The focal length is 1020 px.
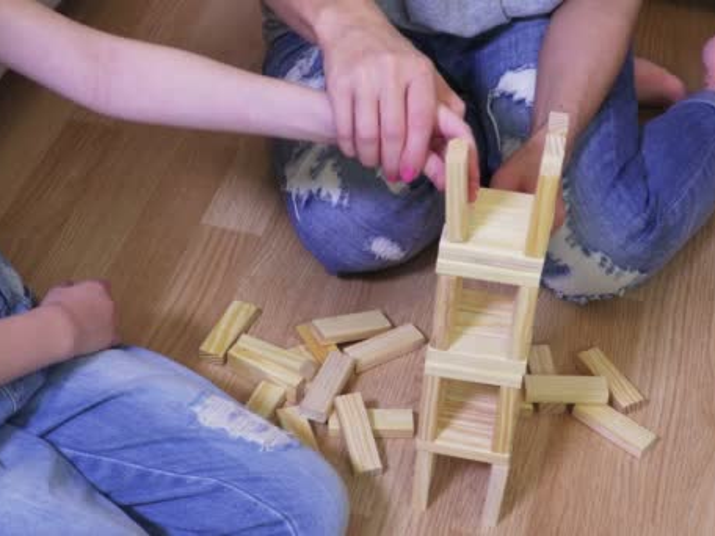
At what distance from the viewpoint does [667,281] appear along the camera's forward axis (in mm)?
1185

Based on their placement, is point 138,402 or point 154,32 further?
point 154,32

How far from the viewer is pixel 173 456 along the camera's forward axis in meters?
0.87

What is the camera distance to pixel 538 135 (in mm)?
936

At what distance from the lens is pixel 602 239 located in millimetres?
1093

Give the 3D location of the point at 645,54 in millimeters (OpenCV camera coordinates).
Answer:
(421, -313, 1494)

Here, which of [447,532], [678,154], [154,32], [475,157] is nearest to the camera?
[475,157]

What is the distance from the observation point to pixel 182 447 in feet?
2.87

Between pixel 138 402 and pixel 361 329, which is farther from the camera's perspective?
pixel 361 329

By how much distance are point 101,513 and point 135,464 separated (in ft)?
0.20

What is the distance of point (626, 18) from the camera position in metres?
1.08

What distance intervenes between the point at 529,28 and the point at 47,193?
620 millimetres

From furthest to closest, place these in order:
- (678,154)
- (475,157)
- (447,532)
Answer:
1. (678,154)
2. (447,532)
3. (475,157)

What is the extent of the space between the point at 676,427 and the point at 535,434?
0.15 m

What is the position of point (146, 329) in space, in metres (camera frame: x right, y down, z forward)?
(-0.23, 0.07, 1.13)

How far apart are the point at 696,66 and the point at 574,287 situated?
0.53 meters

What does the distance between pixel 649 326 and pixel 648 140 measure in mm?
211

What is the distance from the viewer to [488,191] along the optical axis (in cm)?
78

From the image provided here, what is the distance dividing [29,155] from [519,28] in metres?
0.65

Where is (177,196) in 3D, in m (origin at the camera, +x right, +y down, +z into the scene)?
(-0.22, -0.09, 1.27)

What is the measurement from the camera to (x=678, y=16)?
5.15 feet

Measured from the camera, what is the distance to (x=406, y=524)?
0.96 m

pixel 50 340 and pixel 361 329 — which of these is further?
pixel 361 329
